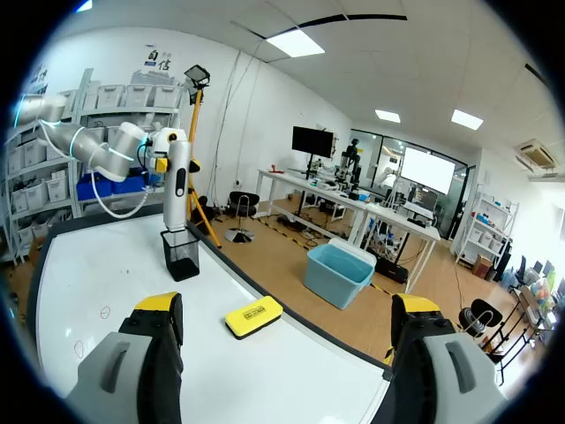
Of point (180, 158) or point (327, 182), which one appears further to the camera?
point (327, 182)

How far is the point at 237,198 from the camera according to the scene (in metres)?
1.840

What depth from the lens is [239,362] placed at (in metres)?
0.225

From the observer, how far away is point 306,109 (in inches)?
141.84

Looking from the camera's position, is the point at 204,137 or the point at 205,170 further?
the point at 205,170

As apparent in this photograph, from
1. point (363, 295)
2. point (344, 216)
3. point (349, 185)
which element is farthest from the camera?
point (344, 216)

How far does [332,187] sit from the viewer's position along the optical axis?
2.028 meters

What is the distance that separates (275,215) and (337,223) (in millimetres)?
1179

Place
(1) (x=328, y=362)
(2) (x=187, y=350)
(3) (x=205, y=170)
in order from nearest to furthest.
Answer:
(2) (x=187, y=350) → (1) (x=328, y=362) → (3) (x=205, y=170)

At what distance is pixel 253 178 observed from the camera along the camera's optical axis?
10.713ft

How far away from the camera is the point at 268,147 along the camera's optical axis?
3243mm

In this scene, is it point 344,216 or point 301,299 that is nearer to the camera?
point 301,299

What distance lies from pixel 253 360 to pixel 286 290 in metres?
1.326

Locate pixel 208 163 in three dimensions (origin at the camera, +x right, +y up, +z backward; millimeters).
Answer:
(-1147, 768, -2486)

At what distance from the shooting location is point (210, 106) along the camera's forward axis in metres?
2.127

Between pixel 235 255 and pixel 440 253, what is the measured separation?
12.617 feet

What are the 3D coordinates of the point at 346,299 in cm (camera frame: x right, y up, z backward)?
(46.2, -64.3, -129.6)

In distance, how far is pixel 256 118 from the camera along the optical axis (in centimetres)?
279.5

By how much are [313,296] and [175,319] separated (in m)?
1.573

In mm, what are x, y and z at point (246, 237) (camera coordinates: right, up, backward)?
(-481, -249, -2179)

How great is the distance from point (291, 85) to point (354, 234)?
3.085m

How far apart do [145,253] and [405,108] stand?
4415 mm

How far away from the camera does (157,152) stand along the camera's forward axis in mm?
338
